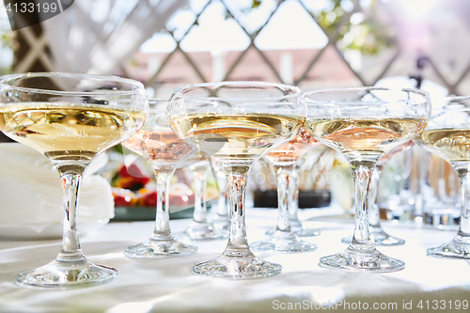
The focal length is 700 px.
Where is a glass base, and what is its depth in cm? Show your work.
Pixel: (67, 275)
Edge pixels: (16, 278), (117, 272)
Span in the image = sqrt((117 - 16)^2 + (278 - 272)^2) = 101 px
Actual span ≈ 6.5 cm
Depth = focal length * actual span / span in the image = 700 * 6.5 / 101 = 45.0 cm
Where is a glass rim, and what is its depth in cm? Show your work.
Pixel: (236, 83)
Edge pixels: (173, 91), (300, 90)
Span in the image = sqrt((300 - 173)^2 + (91 - 90)^2) = 127 px
Actual span ≈ 8.9 cm
Depth = focal length * actual span / span in the image = 700 * 8.9 / 127 = 49.1 cm
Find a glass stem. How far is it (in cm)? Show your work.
Pixel: (70, 216)
Edge pixels: (70, 260), (76, 166)
Span in the image = sqrt((76 - 70)^2 + (260 - 166)^2) = 94 px
Actual span ≈ 6.4 cm
Depth = focal length * actual span / span in the image = 700 * 6.4 / 94 = 47.7 cm
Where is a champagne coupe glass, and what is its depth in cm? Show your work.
Pixel: (236, 149)
Edge pixels: (236, 82), (238, 277)
Span in the image = sqrt((238 - 236)^2 + (277 - 82)^2) = 195 px
Actual span ≈ 13.5 cm
Depth = focal length * actual span / span in the image = 700 * 13.5 / 195 = 48.5 cm
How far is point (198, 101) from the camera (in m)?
0.477
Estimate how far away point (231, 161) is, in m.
0.502
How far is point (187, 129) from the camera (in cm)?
49.5
